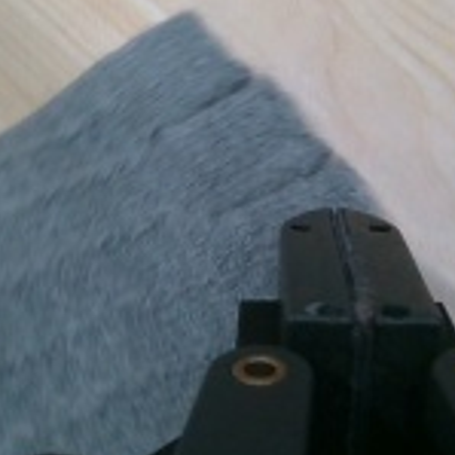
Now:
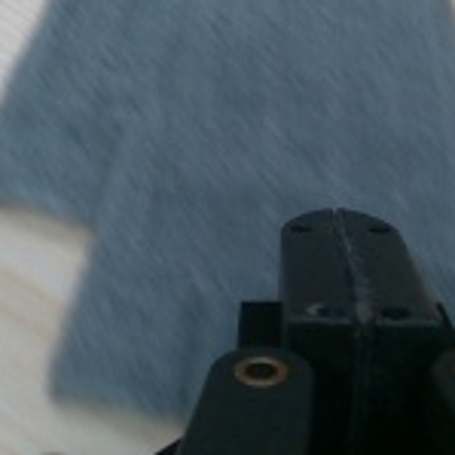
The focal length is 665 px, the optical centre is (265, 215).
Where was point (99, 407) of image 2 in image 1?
out of view
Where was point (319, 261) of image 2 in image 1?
on the gripper
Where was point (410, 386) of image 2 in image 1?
on the gripper
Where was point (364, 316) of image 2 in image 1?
on the gripper
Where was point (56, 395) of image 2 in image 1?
out of view
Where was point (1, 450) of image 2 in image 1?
out of view
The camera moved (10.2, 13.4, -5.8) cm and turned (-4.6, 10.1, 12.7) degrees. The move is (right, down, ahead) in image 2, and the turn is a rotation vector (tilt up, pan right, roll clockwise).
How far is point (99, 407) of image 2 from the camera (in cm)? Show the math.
In image 1: out of view, so can't triangulate
Depth by eye ≈ 12.5 cm
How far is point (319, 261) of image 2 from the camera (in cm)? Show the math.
In image 1: it moves with the camera, so can't triangulate
Depth by eye ≈ 9.1 cm
